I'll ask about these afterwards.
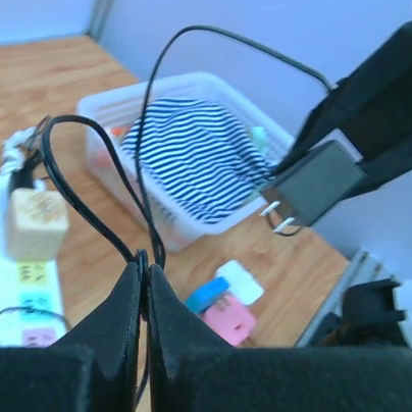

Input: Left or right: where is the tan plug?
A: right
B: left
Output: B
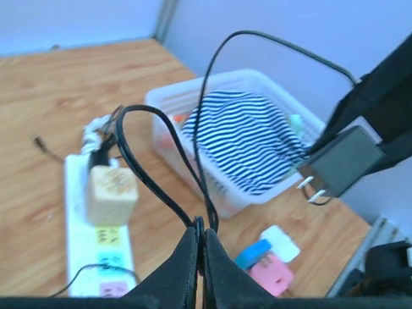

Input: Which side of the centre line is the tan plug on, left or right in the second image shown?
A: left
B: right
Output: A
